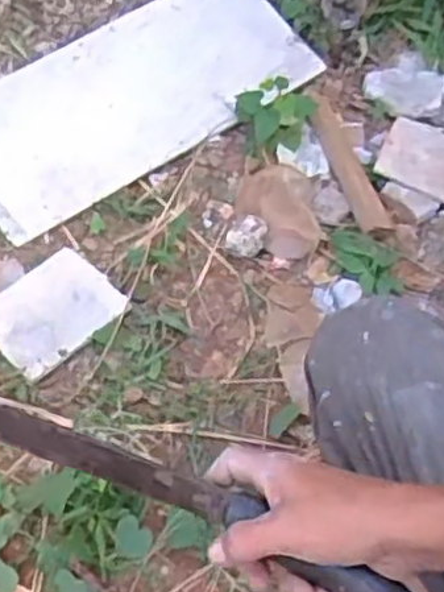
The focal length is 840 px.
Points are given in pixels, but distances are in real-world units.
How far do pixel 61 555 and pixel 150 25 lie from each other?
745 mm

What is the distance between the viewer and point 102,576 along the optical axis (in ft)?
2.868

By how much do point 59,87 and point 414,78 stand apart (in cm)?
53.0

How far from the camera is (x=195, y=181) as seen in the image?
45.39 inches

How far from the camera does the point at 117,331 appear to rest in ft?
3.327

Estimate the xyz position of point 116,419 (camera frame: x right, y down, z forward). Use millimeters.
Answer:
(-121, 141, 961)

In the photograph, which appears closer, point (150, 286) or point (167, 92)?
point (150, 286)

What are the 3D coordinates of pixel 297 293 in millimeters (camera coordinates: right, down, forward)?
(96, -4, 1085)

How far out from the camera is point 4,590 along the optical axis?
33.05 inches

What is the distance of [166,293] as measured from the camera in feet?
3.478

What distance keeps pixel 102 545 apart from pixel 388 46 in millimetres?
870

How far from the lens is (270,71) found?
4.050 feet

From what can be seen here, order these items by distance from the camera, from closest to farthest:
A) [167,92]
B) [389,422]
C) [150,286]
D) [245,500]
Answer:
[245,500] → [389,422] → [150,286] → [167,92]

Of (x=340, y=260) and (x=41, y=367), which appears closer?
(x=41, y=367)

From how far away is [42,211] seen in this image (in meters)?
1.084

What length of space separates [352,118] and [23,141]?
479 millimetres

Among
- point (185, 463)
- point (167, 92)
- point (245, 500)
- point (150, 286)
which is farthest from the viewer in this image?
point (167, 92)

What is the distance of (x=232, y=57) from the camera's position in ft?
3.992

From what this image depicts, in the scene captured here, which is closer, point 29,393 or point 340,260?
point 29,393

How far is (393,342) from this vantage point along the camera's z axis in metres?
0.670

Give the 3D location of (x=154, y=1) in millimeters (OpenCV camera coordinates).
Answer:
(-100, -436, 1223)

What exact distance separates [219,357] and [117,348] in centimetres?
12.5

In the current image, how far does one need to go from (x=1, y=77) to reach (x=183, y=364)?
48.4 centimetres
